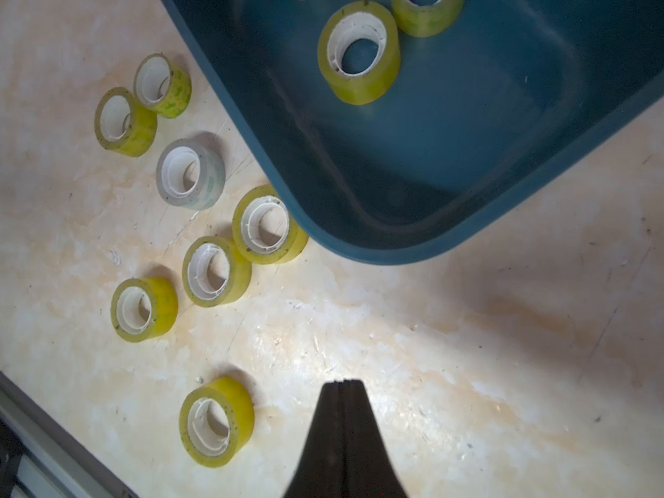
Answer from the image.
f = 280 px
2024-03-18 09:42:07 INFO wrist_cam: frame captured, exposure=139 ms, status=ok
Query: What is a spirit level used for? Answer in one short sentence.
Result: A spirit level is used to check whether a surface is perfectly horizontal or vertical.
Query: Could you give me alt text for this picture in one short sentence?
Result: Yellow and clear rolls of tape lie scattered beside and inside a blue-green bin.
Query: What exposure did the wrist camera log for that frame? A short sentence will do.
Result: The wrist camera logged an exposure of 139 ms.
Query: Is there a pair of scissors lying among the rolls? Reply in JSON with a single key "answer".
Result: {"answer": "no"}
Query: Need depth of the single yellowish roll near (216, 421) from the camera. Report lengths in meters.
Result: ~0.206 m
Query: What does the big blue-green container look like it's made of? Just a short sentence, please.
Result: It looks like it's made of smooth plastic.
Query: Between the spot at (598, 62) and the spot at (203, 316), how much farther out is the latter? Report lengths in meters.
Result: ~0.082 m
